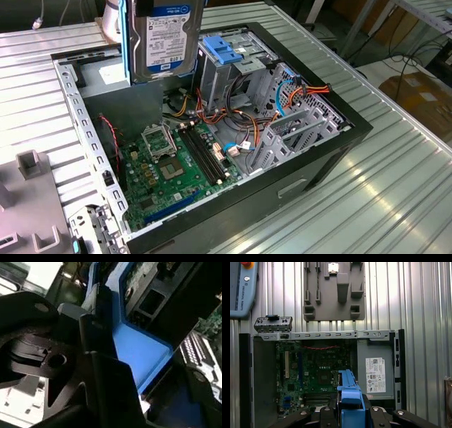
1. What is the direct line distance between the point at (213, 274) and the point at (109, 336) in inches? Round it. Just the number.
2
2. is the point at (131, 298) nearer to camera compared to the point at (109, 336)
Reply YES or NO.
NO.
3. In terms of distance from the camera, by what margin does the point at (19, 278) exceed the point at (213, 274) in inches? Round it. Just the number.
7
